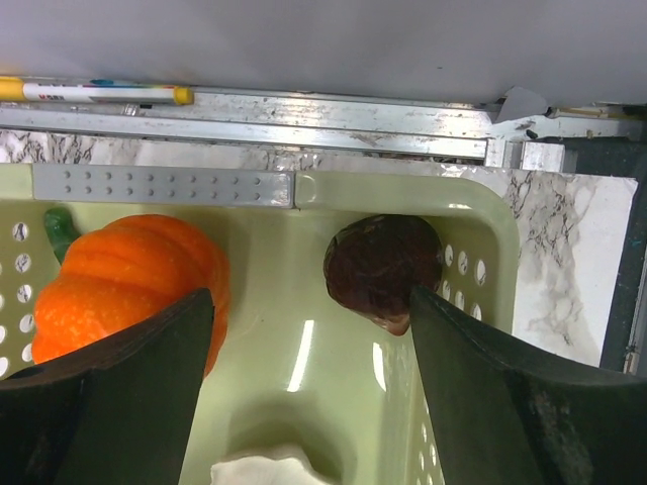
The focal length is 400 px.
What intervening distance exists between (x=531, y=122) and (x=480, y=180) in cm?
7.2

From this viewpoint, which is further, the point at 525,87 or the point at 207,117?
the point at 207,117

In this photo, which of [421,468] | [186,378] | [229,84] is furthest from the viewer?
[229,84]

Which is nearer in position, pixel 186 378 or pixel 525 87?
pixel 186 378

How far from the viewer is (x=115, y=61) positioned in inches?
7.95

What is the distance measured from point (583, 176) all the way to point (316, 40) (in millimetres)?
140

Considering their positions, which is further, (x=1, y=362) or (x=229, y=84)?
(x=229, y=84)

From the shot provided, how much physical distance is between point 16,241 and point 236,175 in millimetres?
144

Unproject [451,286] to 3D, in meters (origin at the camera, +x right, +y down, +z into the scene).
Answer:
(0.050, 0.017, 0.158)

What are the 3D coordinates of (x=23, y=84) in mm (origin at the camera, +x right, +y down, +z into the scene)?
(-180, -95, 233)

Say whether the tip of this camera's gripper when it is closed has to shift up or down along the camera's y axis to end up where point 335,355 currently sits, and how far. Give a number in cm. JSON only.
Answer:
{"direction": "down", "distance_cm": 3.7}

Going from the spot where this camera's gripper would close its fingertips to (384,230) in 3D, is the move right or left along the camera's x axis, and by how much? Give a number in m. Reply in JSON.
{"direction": "right", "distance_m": 0.029}

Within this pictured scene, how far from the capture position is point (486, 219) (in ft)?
0.386

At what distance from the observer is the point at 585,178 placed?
0.189 metres

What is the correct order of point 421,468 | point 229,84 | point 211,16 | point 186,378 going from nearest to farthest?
1. point 186,378
2. point 211,16
3. point 421,468
4. point 229,84

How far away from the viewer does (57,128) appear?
0.216m

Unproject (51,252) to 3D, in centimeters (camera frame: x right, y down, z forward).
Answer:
(-14.5, 0.4, 20.7)

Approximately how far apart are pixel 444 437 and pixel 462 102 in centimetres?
19.1

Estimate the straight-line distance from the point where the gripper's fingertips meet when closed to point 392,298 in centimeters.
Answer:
3.2

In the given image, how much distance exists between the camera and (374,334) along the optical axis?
0.658 ft

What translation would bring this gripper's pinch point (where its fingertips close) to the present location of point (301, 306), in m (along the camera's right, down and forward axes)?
(-0.006, 0.012, 0.053)

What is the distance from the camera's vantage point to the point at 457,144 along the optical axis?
0.207m

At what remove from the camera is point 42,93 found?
233mm

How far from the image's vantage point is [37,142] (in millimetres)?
200

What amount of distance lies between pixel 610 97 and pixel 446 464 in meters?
0.209

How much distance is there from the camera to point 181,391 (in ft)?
0.374

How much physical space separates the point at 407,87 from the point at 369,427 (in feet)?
0.596
